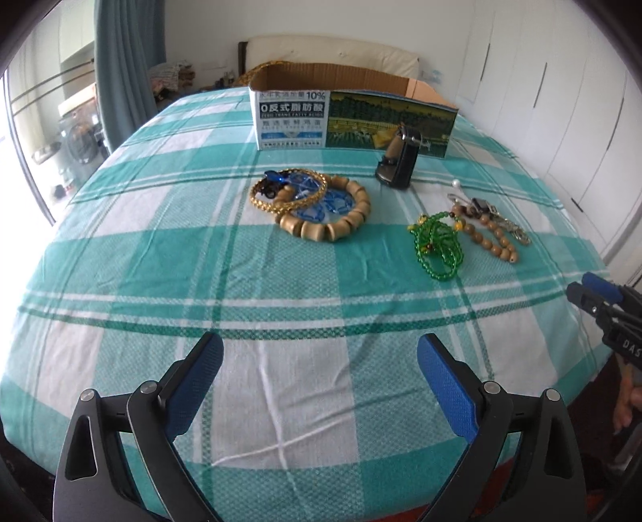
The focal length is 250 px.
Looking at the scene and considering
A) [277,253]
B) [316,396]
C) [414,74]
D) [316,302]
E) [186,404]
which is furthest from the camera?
[414,74]

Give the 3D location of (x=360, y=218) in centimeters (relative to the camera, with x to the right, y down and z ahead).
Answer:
(3.3, -3.8, 19.1)

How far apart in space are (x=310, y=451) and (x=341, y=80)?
1.700 feet

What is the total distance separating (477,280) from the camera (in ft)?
0.573

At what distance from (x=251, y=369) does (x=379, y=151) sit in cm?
30.2

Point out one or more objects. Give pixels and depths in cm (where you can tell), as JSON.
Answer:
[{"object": "brown bead bracelet", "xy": [491, 240]}, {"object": "gold chain bracelet", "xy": [263, 206]}, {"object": "chunky wooden bead bracelet", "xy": [344, 224]}, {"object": "green bead necklace", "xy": [439, 245]}, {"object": "teal checked bedspread", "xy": [280, 381], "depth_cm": 12.2}, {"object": "open cardboard box", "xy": [353, 120], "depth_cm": 26.5}]

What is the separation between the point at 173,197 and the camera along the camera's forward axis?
0.714 ft

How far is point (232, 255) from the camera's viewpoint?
174 mm

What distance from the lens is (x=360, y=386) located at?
12.3 cm

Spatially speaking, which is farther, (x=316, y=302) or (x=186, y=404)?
(x=316, y=302)

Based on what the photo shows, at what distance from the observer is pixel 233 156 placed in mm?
273

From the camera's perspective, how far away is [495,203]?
0.258 m

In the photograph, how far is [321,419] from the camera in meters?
0.110

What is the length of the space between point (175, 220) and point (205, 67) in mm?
2596

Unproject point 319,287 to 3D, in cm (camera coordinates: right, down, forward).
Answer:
(0.1, 1.4, 16.3)

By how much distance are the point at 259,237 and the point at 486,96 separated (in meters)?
2.834

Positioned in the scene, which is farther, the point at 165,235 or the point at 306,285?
the point at 165,235

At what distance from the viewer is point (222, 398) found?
112mm
